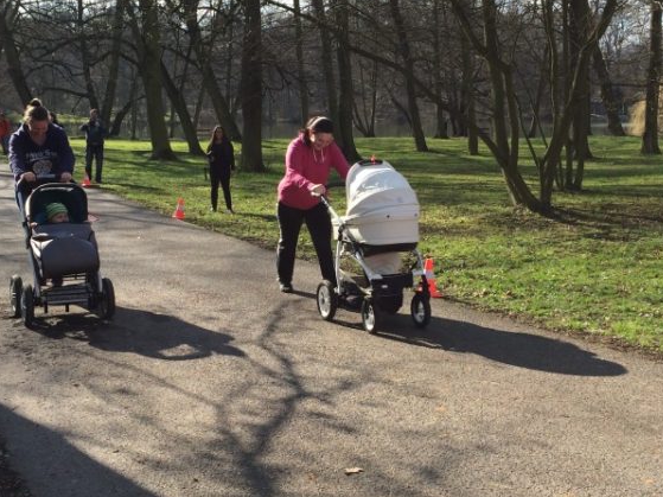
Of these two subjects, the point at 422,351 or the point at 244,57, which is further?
the point at 244,57

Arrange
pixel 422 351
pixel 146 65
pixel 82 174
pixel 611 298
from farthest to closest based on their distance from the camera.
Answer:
pixel 146 65 → pixel 82 174 → pixel 611 298 → pixel 422 351

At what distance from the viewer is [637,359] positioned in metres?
6.44

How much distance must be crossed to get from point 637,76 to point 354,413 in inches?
1049

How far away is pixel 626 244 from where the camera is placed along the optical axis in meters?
11.8

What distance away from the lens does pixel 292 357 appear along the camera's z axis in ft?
21.3

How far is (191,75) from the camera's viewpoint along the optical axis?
35.2 meters

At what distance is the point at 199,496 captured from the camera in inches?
162

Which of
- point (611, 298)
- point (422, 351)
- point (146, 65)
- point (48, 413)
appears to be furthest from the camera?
point (146, 65)

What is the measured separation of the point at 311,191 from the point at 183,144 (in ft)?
120

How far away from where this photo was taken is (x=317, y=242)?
8.24 metres

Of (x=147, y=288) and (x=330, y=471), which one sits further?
(x=147, y=288)

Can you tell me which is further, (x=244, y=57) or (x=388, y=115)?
(x=388, y=115)

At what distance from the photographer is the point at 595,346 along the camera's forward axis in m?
6.85

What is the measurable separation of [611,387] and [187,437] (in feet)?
9.76

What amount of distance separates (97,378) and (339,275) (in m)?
2.51

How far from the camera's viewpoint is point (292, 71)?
2801 centimetres

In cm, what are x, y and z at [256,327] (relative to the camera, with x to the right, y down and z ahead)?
(-68, 72, 743)

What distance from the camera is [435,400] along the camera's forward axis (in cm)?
547

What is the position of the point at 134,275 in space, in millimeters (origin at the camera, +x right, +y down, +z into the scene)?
(-2353, 328, 9838)

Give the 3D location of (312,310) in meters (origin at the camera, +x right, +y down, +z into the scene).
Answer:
(-0.19, 0.61, 8.12)

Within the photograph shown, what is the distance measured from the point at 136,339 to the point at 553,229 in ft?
27.4

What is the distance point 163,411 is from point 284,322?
244 cm
